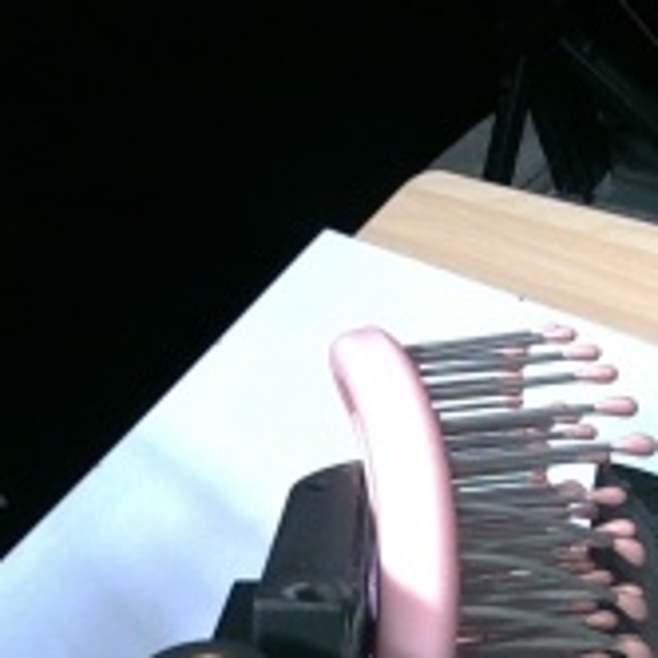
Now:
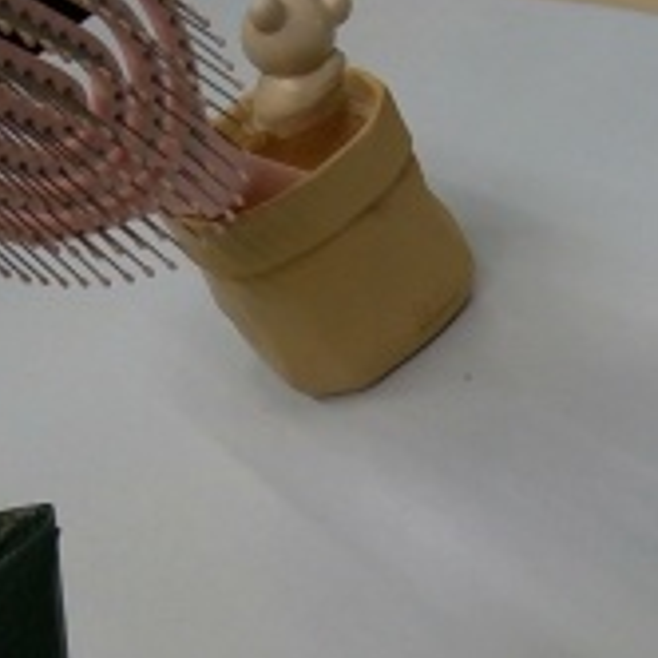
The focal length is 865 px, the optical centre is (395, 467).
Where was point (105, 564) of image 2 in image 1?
out of view
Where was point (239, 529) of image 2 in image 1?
out of view
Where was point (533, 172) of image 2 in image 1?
out of view
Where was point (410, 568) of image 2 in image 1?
out of view
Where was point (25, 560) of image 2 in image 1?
on the gripper
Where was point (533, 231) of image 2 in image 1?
out of view
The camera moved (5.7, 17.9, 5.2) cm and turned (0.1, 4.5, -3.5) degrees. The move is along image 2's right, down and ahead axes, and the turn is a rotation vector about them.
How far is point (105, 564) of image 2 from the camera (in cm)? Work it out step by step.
In image 1: out of view, so can't triangulate
Depth ≈ 28.1 cm
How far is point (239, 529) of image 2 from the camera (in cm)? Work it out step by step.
In image 1: out of view, so can't triangulate
Depth ≈ 27.0 cm
